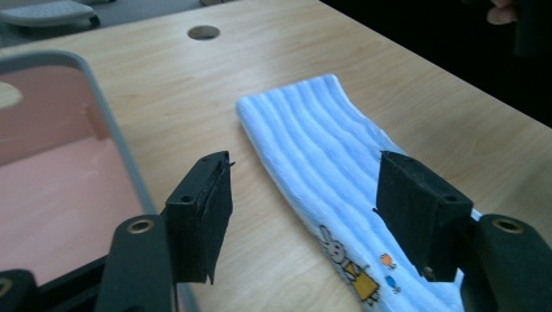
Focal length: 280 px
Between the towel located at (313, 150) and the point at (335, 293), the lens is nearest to the point at (335, 293).
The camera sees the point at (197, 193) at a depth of 74 mm.
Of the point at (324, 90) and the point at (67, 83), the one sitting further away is the point at (324, 90).
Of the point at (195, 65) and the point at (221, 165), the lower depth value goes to the point at (221, 165).
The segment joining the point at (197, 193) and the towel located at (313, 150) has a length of 201 mm.
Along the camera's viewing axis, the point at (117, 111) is 310 mm out.
